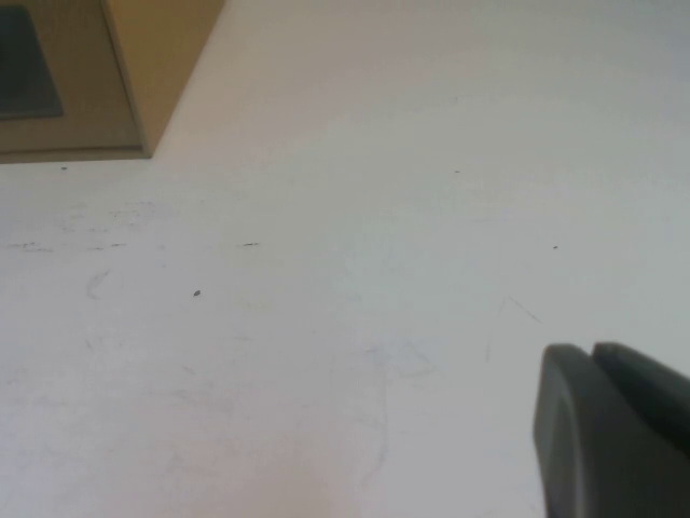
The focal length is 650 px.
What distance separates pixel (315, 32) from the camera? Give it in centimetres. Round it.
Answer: I'd estimate 62 centimetres.
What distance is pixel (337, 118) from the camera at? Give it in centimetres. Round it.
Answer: The camera is 48 centimetres from pixel (337, 118).
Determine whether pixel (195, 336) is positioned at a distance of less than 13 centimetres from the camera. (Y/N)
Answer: N.
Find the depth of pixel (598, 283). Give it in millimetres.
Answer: Close to 324 millimetres.
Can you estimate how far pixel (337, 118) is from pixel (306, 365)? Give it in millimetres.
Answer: The distance is about 243 millimetres.
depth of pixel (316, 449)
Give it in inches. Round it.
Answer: It's roughly 10 inches from the lens.
